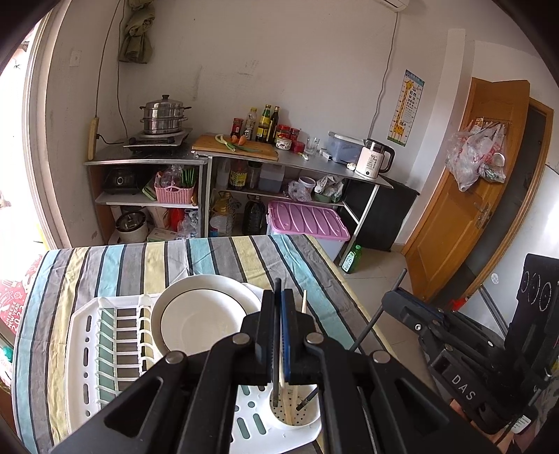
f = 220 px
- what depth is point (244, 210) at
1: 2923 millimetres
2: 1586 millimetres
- 2
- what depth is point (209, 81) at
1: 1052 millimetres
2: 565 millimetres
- 1
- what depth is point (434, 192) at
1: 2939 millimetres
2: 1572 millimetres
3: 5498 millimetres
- 2
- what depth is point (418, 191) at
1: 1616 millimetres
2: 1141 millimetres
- 1
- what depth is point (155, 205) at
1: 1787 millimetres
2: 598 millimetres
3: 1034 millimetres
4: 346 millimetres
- 3
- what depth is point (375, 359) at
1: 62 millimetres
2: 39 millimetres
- 1
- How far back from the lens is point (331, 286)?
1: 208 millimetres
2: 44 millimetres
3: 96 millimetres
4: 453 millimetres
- 4
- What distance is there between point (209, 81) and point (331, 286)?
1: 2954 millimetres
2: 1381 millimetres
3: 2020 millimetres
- 2
